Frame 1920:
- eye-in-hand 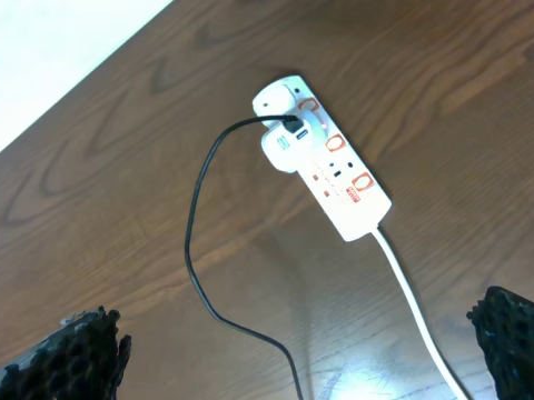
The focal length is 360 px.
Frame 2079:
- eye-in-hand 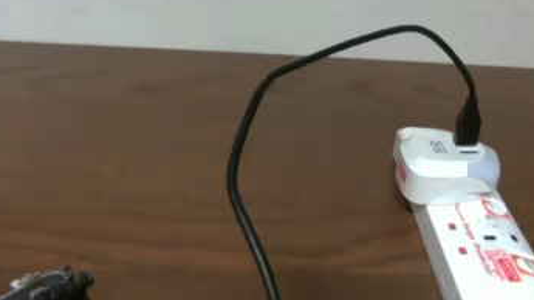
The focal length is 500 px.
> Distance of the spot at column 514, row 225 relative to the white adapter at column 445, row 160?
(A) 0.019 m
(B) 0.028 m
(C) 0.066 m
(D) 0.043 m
C
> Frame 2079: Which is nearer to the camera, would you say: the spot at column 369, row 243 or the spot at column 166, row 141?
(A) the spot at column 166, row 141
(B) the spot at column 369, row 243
B
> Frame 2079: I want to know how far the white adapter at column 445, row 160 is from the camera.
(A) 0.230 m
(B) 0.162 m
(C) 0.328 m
C
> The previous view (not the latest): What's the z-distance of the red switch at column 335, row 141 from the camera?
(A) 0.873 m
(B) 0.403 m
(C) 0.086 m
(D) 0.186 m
B
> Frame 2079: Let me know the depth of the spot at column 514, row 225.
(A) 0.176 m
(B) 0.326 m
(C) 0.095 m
B
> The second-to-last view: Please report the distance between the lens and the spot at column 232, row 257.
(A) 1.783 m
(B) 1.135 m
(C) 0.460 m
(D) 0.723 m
C
